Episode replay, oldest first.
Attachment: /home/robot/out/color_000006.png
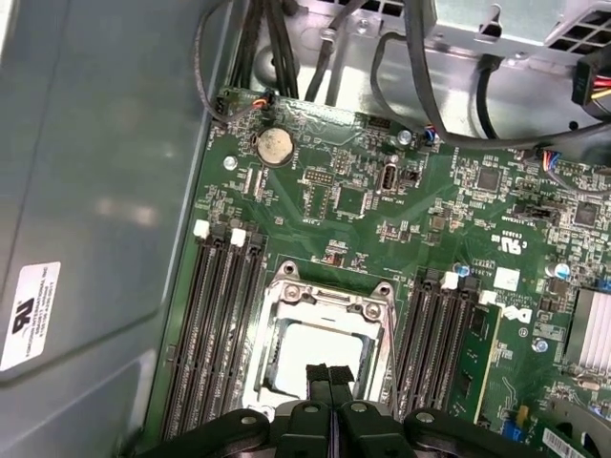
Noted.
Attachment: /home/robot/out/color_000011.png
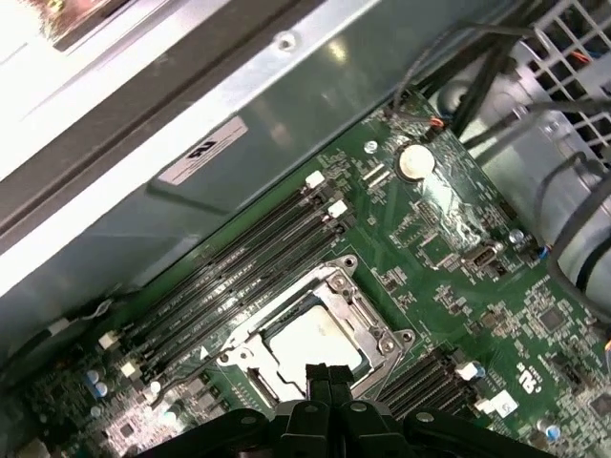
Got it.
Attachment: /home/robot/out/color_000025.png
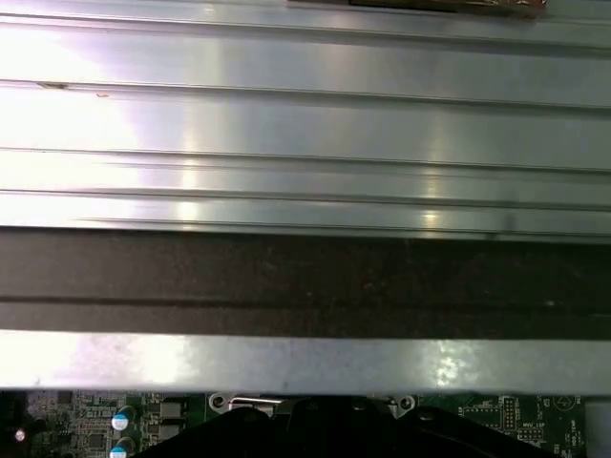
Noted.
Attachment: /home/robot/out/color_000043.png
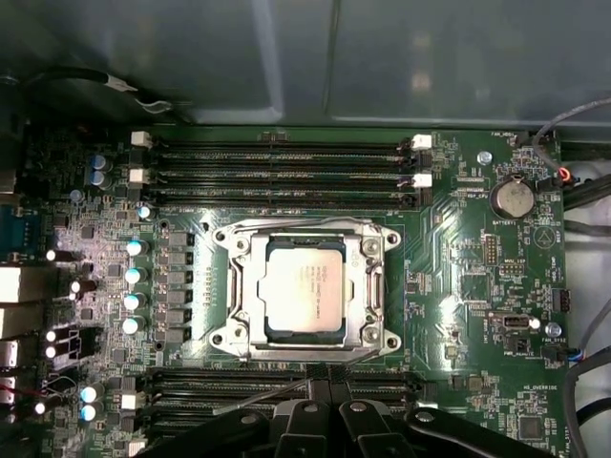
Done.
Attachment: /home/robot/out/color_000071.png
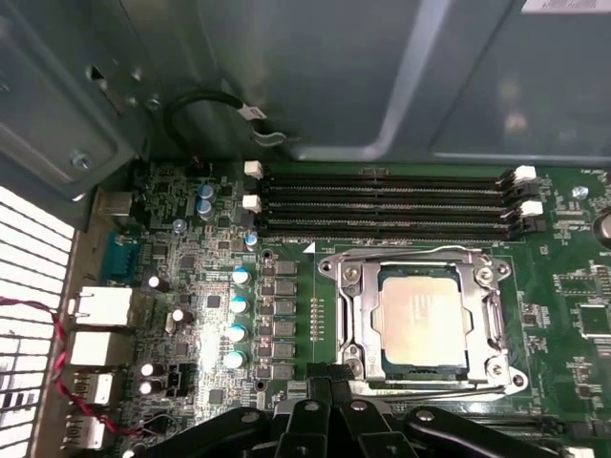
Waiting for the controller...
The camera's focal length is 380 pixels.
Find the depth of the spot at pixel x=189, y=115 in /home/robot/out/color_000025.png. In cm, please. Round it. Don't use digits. Twenty-three centimetres
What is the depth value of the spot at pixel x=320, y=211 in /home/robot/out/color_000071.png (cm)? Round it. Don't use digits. Twenty-one centimetres
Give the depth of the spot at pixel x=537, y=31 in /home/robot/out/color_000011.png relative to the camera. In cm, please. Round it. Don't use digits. Twenty centimetres
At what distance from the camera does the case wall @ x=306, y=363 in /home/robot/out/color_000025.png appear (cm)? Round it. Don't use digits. Four centimetres
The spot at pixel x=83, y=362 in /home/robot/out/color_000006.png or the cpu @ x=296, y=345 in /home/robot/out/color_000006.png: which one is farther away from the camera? The cpu @ x=296, y=345 in /home/robot/out/color_000006.png
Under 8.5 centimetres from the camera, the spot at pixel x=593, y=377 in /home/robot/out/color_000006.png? No
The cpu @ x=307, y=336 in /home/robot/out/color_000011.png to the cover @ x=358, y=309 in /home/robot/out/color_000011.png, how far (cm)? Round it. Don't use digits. Three centimetres
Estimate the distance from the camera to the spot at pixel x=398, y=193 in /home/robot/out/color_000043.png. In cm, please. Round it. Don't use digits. Twenty-one centimetres
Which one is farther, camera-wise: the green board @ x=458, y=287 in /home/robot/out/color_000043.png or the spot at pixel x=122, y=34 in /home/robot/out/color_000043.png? The green board @ x=458, y=287 in /home/robot/out/color_000043.png
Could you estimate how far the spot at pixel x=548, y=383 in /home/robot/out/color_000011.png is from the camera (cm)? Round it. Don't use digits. Twenty-two centimetres
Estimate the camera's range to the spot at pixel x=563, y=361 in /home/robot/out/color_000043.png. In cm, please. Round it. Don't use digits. Nineteen centimetres
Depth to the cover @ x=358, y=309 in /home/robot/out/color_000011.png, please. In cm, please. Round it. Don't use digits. Twenty-two centimetres
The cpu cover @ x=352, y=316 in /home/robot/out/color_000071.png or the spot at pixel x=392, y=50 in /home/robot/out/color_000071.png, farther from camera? The cpu cover @ x=352, y=316 in /home/robot/out/color_000071.png
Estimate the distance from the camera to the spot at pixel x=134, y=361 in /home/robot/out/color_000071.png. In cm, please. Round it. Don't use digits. Nineteen centimetres
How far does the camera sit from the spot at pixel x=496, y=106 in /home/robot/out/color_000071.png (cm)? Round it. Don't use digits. Seventeen centimetres
